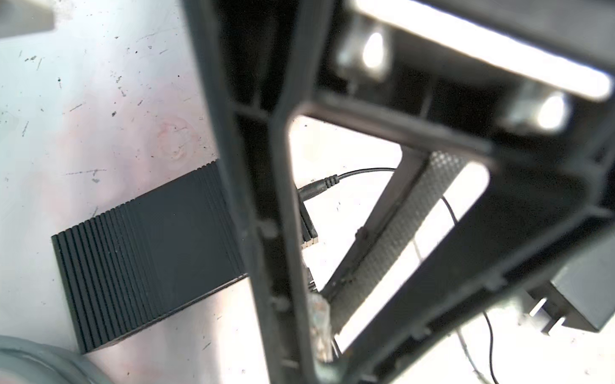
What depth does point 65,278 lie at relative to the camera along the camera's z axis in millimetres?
157

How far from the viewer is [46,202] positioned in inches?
7.71

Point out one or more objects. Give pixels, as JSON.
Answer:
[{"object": "plug", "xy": [319, 323]}]

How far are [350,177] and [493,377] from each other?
0.141 metres

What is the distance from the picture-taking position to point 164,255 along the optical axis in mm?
161

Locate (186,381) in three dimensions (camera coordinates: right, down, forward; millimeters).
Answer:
(-74, 107, 167)

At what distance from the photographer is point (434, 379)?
0.551 feet

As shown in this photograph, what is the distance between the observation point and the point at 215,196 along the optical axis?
169 millimetres

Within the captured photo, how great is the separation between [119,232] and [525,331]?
25.2 centimetres

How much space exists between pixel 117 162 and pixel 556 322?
297mm

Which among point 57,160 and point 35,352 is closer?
point 35,352

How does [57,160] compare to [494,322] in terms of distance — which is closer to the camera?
[494,322]

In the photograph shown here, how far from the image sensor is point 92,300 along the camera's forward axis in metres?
0.154

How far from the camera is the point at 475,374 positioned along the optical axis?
0.554 feet

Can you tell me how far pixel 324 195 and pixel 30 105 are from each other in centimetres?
23.1

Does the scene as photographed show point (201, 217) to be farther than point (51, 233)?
No

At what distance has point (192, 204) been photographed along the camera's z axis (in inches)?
6.61

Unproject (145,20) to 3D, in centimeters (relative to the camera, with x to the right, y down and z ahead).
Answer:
(-13.1, -12.9, 23.2)
